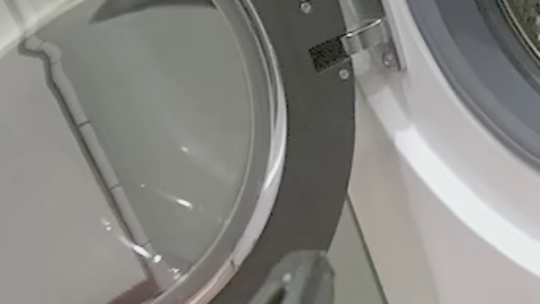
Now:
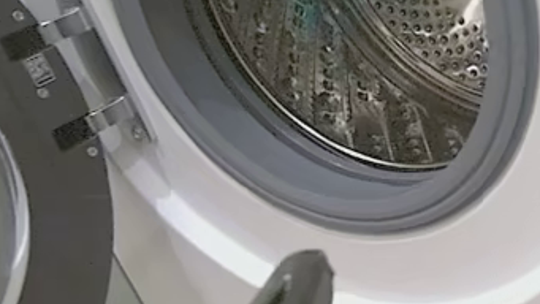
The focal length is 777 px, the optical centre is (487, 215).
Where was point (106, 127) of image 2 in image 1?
[359, 50]
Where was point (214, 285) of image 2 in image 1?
[439, 237]
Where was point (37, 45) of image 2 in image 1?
out of view
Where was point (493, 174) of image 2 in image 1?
out of view
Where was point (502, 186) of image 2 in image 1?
out of view
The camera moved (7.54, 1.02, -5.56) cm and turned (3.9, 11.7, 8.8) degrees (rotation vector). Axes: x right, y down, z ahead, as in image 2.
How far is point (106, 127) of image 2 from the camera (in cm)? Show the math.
In image 1: (359, 50)
Lens distortion: small
Corrected for the turn = (359, 50) rotated by (-3.9, -11.7, -8.8) degrees = (170, 131)
Parallax in x = 170 - 106 = 64 px
Pixels from centre = 170 - 487 = -317 px
Depth = (focal length * move right - pixels from centre * move ahead) / parallax = (777 * 7.54 - (-317) * (-5.56)) / 64 = (5858.58 - 1762.52) / 64 = 4096.06 / 64 = 64.0 cm
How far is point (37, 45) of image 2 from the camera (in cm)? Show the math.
In image 1: out of view, so can't triangulate
Depth by eye ≈ 58.2 cm
